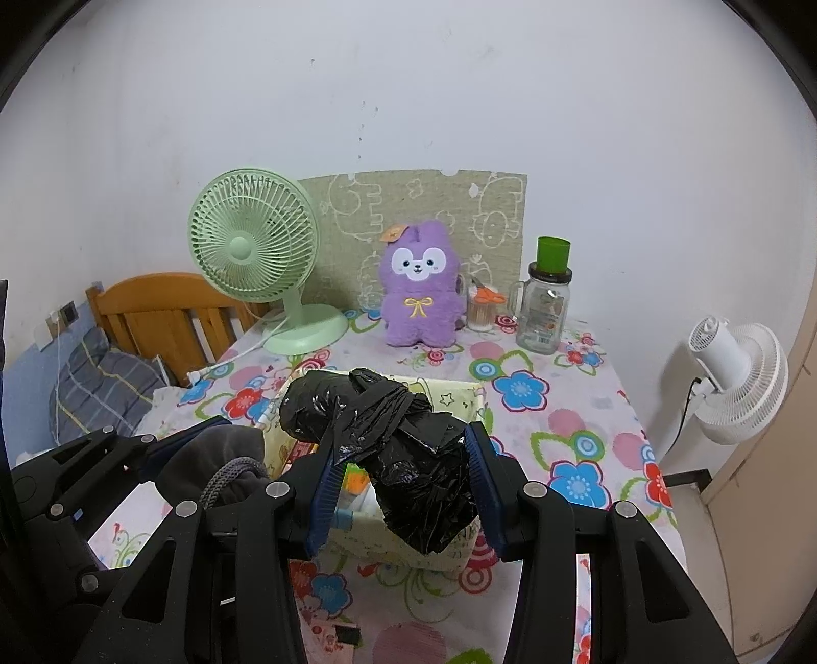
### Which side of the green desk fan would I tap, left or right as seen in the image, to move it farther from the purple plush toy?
right

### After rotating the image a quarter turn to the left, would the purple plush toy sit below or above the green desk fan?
above

